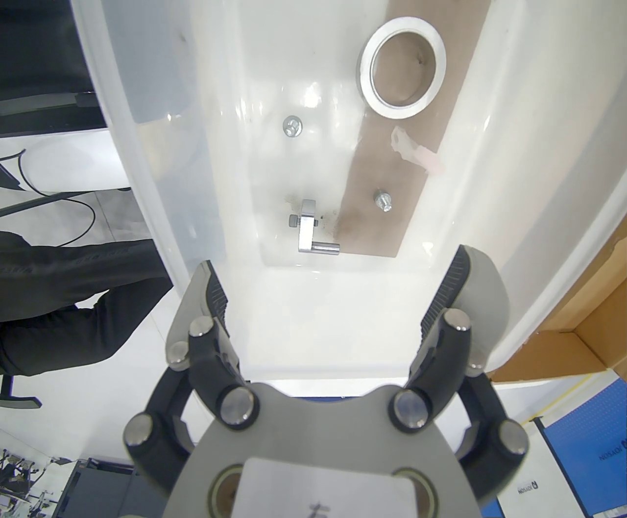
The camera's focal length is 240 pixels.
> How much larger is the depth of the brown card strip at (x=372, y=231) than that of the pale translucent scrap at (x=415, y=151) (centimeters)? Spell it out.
four centimetres
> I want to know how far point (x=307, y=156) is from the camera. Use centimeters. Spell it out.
seventeen centimetres
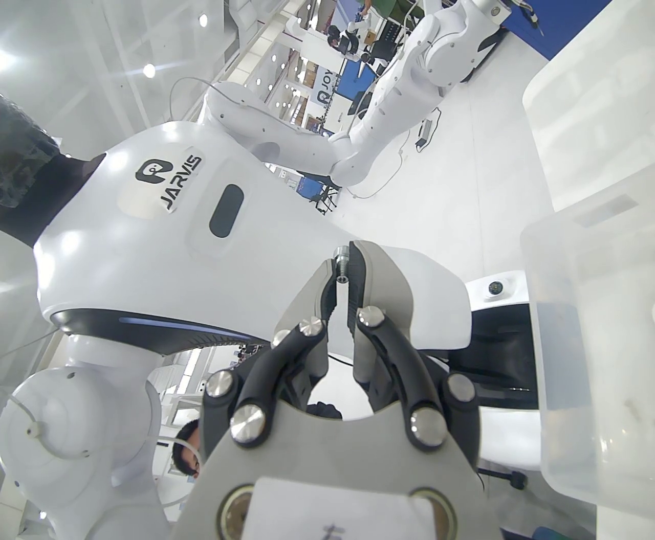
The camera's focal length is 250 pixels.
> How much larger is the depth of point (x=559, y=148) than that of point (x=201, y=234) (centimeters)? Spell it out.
sixteen centimetres
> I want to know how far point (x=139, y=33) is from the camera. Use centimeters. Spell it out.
three hundred eight centimetres
